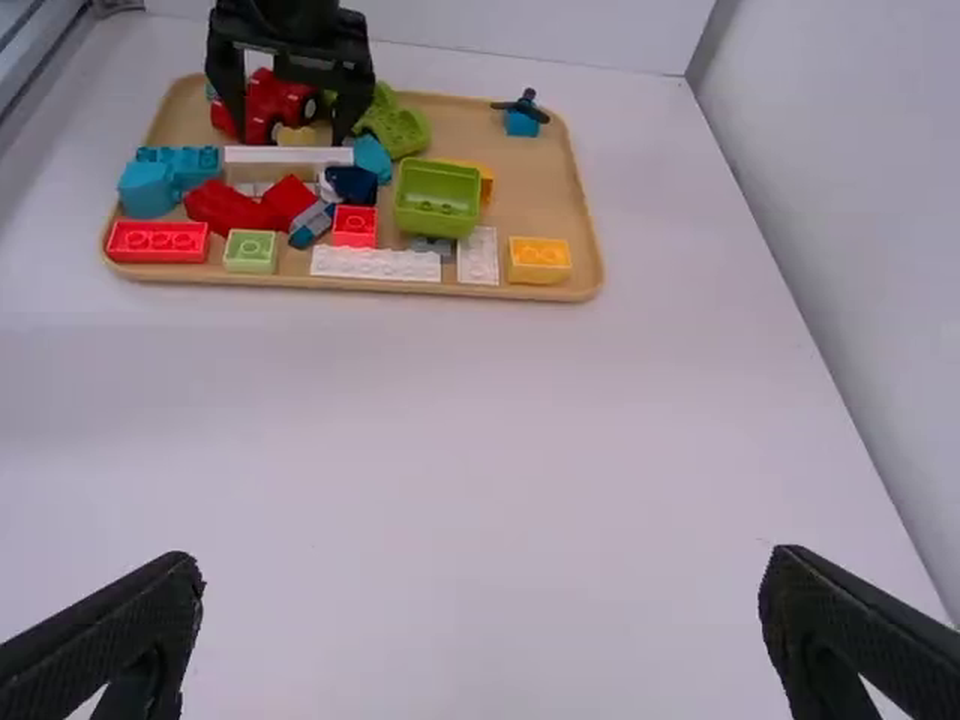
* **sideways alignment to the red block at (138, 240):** Left 25.3 centimeters.
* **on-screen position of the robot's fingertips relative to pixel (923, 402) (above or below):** Below.
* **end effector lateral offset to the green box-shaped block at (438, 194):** Left 3.8 centimeters.
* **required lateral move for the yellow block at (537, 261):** Right.
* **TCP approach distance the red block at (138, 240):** 35.2 centimeters.
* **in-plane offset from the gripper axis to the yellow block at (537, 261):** Right 4.1 centimeters, down 5.3 centimeters.
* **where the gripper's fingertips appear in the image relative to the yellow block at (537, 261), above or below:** Below.
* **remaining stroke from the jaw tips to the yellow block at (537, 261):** 37.7 centimeters.
